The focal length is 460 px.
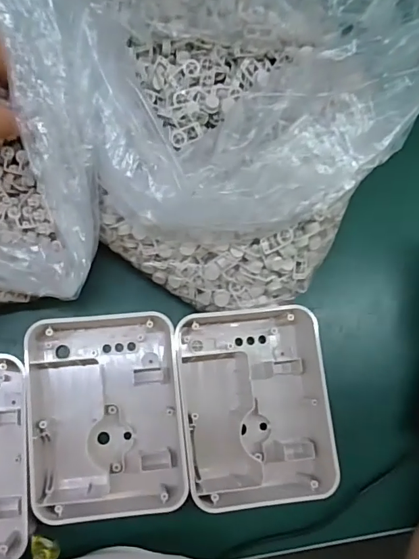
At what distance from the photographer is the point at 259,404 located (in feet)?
1.139

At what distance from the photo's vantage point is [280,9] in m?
0.348

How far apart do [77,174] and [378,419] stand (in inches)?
11.13

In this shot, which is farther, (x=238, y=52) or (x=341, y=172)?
(x=238, y=52)

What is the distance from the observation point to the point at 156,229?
28.9cm

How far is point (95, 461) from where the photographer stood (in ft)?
1.025

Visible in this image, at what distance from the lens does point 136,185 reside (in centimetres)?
25.9

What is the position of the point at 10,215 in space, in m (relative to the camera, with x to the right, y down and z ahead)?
(-0.121, -0.038, 0.274)

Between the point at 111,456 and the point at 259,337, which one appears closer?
the point at 111,456

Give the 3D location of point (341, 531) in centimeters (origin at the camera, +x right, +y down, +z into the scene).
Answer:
(9.8, 19.0, 34.6)

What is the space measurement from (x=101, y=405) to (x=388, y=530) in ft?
0.765

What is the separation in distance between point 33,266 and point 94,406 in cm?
11.7

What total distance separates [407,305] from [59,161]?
11.22 inches

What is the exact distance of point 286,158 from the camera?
0.309 meters

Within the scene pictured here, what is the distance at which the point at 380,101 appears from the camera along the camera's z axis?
12.71 inches

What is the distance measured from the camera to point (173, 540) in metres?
0.331

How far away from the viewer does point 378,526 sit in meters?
0.345

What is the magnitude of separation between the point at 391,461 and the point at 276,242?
0.188 m

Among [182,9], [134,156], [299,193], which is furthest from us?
[182,9]

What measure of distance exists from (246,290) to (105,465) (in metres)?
0.158

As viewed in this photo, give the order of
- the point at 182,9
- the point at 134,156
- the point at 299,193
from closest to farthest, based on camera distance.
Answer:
the point at 134,156 < the point at 299,193 < the point at 182,9

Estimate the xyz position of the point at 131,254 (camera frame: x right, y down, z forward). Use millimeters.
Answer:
(-55, -16, 317)

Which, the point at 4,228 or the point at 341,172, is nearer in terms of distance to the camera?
the point at 4,228
